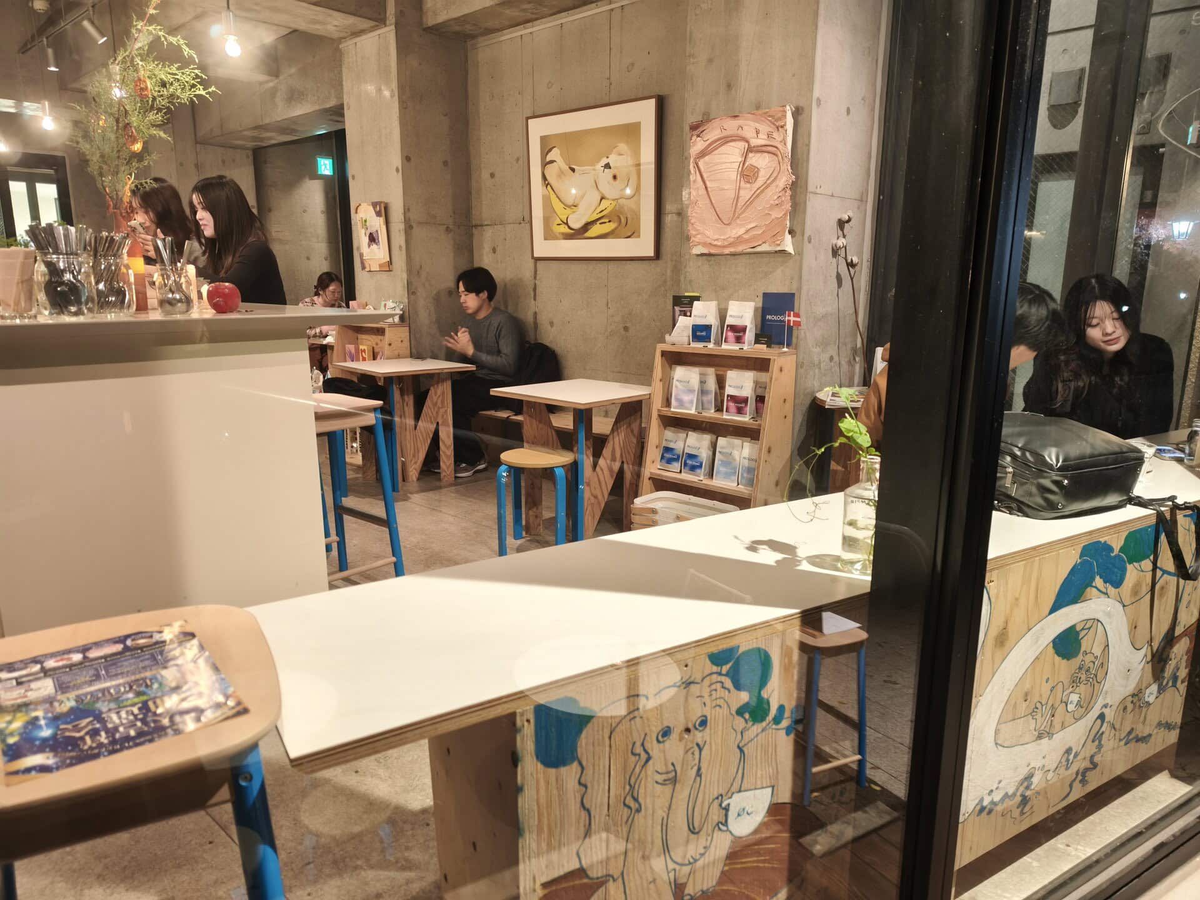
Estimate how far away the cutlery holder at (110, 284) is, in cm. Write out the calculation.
Edge pixels: (112, 257), (112, 315)
Actual size ~ 13.7 cm
Size in the image = 315 - 257 = 58 px
Focal length ~ 800 px
Depth = focal length * actual size / size in the image = 800 * 13.7 / 58 = 189.0 cm
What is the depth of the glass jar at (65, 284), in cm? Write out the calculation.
Edge pixels: (65, 253), (65, 316)
Actual size ~ 14.0 cm
Size in the image = 316 - 253 = 63 px
Depth = focal length * actual size / size in the image = 800 * 14.0 / 63 = 177.8 cm
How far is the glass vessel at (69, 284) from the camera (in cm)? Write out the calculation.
Edge pixels: (65, 253), (65, 316)
Actual size ~ 14.0 cm
Size in the image = 316 - 253 = 63 px
Depth = focal length * actual size / size in the image = 800 * 14.0 / 63 = 177.8 cm
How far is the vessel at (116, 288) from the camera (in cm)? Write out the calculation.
Edge pixels: (113, 257), (113, 315)
Actual size ~ 13.6 cm
Size in the image = 315 - 257 = 58 px
Depth = focal length * actual size / size in the image = 800 * 13.6 / 58 = 187.6 cm
